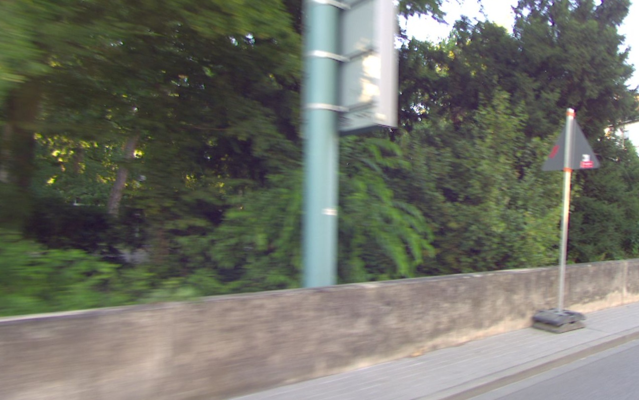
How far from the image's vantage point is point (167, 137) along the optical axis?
8.40 meters

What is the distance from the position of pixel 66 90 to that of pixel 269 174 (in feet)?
11.9

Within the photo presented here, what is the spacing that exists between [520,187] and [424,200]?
173 centimetres

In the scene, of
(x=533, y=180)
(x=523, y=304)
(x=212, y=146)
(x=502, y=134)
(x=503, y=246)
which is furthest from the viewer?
(x=212, y=146)

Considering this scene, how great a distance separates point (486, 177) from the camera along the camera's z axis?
26.9 feet

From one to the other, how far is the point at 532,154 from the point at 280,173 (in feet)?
17.7

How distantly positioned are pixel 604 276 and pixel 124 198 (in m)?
8.23

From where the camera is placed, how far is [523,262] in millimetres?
8267

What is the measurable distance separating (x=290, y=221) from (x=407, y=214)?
197 cm

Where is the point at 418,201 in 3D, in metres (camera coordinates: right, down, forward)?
(1.66, 0.03, 8.26)

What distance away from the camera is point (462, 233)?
8078mm

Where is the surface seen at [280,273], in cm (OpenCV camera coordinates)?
(-50, 92, 648)

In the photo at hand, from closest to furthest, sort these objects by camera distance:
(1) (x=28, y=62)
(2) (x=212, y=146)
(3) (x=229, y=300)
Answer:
1. (1) (x=28, y=62)
2. (3) (x=229, y=300)
3. (2) (x=212, y=146)

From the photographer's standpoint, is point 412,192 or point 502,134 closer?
point 412,192

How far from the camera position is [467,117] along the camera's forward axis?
38.6 feet

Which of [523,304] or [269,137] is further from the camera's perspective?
[269,137]

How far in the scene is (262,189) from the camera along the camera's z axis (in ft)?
23.3

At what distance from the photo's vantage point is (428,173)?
26.8 ft

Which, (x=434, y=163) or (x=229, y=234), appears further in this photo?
(x=434, y=163)

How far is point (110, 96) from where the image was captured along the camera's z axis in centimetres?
823

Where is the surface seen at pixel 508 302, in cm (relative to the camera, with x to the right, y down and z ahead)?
(250, 130, 644)

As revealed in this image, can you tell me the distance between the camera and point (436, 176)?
8.71 meters

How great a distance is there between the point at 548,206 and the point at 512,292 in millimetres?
3466
